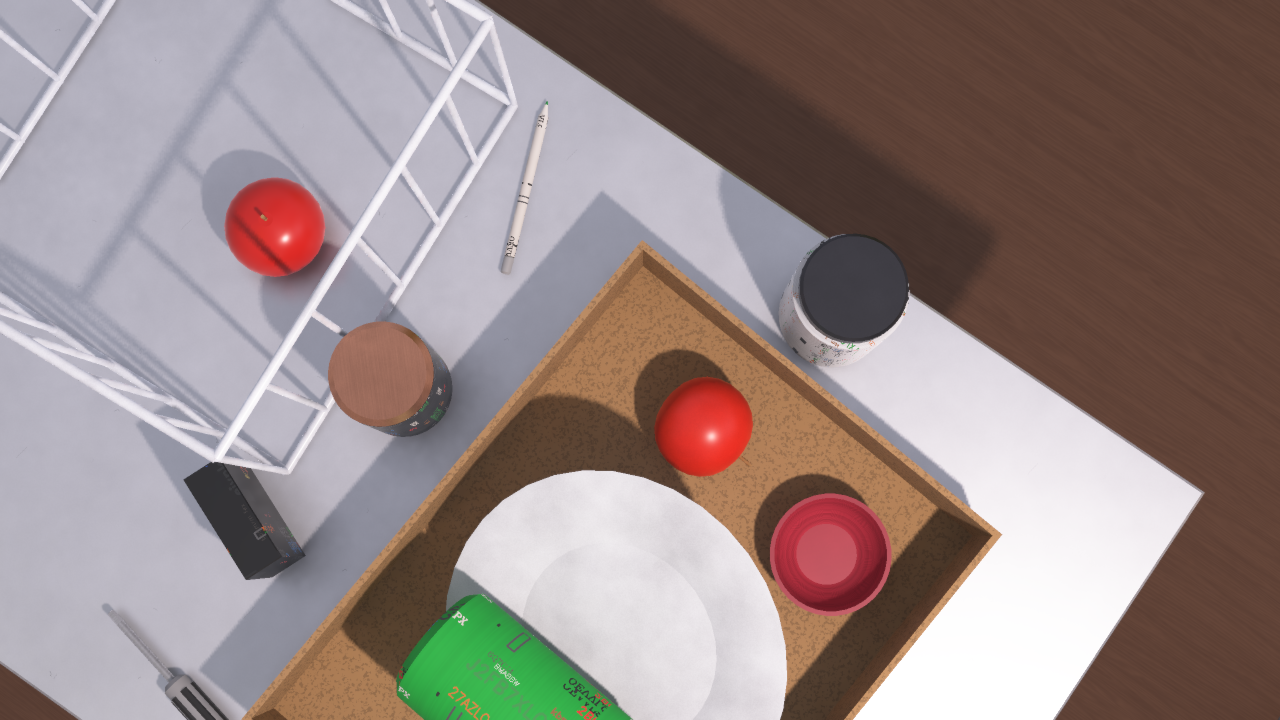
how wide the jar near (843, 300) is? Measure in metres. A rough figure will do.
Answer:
0.07
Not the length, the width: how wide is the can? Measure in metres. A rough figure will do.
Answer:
0.06
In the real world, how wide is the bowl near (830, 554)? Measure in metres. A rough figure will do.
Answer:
0.08
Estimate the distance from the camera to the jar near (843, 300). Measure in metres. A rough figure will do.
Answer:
1.12
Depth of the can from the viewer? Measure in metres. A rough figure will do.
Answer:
1.14
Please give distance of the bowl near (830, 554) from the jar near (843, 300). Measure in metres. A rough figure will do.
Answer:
0.21
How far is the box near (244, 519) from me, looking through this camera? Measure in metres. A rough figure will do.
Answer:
1.17
